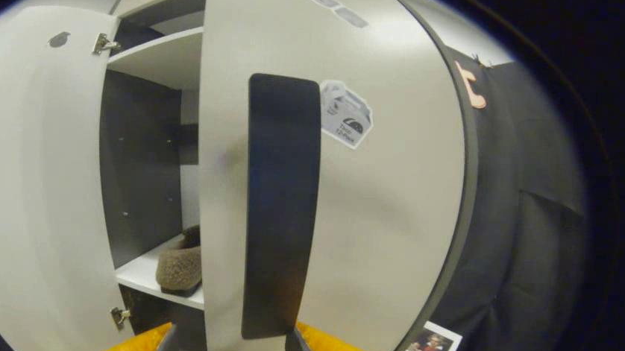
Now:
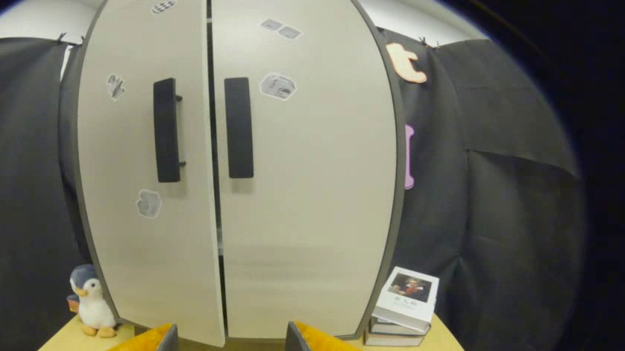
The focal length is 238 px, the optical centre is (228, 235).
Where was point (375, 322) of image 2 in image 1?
out of view
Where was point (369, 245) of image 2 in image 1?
[393, 332]
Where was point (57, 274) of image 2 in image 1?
hidden
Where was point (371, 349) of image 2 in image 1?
out of view
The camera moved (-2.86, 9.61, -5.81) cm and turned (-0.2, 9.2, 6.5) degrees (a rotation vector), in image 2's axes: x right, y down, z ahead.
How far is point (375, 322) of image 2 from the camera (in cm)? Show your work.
In image 1: out of view, so can't triangulate
Estimated depth ≈ 47.0 cm
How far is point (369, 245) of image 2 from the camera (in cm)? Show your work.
In image 1: (393, 332)
Lens distortion: too large to triangulate
Estimated depth ≈ 30.7 cm
